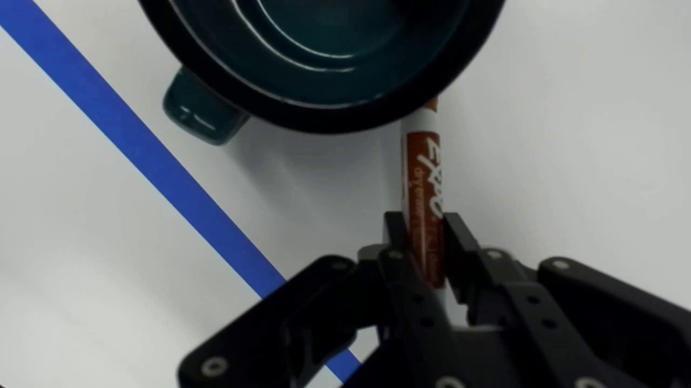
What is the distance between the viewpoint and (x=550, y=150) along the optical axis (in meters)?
0.218

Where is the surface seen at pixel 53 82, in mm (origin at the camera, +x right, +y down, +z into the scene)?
(-158, -61, 214)

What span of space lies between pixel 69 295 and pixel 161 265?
0.253 ft

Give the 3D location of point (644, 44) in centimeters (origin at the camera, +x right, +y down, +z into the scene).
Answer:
(14.4, -7.3, 19.2)

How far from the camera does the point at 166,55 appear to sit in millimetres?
205

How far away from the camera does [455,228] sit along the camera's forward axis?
0.488ft

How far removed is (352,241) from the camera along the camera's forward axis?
250mm

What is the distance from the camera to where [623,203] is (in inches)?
9.06

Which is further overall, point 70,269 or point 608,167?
point 70,269

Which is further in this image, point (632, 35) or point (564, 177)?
point (564, 177)

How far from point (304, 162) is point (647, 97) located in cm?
18.3

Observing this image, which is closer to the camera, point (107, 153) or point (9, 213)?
point (107, 153)

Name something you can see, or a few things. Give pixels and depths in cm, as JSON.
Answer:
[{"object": "brown Expo marker", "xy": [423, 173], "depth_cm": 16.0}, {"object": "dark green cup", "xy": [324, 116], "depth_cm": 12.4}]

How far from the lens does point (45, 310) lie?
28.7 cm

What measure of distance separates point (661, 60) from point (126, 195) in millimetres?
301

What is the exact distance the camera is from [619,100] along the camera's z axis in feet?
0.671

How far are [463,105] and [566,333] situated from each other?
147mm

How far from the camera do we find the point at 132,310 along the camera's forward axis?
284 mm
